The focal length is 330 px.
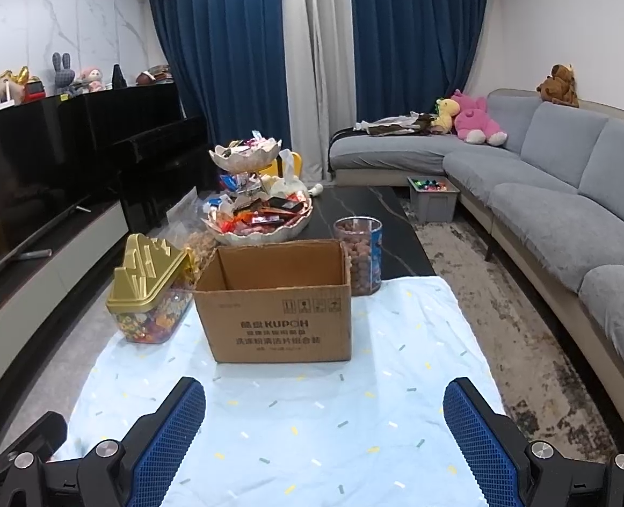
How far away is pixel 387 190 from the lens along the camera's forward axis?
127.0 centimetres

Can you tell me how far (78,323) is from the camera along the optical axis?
1341 mm

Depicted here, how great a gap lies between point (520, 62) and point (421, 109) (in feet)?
3.338

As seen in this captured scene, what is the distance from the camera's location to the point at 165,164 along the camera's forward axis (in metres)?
2.110

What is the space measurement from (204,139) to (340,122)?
119.5cm

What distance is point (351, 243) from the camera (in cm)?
62.8

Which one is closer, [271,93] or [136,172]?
[136,172]

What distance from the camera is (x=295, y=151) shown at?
2.766 metres

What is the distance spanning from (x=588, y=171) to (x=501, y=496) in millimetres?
1840

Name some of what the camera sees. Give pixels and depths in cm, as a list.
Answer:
- sofa (588, 216): 94.8 cm

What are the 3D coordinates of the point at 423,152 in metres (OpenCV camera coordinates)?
(0.711, -0.665, 1.987)

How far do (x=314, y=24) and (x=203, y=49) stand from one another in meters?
0.970

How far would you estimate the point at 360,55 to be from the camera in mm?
2443

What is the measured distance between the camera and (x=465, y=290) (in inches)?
51.17

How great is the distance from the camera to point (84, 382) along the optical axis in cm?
99.6

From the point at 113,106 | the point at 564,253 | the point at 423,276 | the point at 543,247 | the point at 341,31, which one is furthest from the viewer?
the point at 341,31

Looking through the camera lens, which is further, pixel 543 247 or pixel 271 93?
pixel 271 93

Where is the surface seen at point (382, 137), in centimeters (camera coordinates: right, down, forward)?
(47.8, -81.2, 216.3)
